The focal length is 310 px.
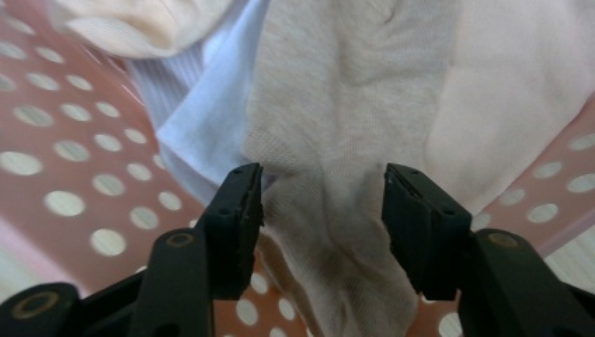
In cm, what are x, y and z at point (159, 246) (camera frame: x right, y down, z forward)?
(-2.8, 1.6, 6.2)

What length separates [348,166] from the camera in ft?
0.348

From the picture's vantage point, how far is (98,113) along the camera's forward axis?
0.116 metres

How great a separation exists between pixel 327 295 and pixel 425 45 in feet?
0.327

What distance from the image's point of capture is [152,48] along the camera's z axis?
109mm

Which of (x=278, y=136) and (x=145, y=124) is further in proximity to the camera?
(x=145, y=124)

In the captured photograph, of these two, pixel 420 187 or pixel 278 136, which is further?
pixel 278 136

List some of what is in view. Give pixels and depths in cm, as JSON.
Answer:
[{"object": "cloths", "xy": [351, 106], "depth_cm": 11.3}]

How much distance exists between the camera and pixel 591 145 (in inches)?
4.12

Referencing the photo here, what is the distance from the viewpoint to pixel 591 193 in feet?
0.304

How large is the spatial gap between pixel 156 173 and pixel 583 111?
16.7 cm

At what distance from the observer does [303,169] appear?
0.107 meters

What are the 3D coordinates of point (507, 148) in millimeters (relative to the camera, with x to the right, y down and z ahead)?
(85, -8, 122)

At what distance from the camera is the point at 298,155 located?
107 mm

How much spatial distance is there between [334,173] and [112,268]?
0.070 metres

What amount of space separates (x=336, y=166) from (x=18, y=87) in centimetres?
10.5

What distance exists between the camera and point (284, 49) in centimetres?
9.9
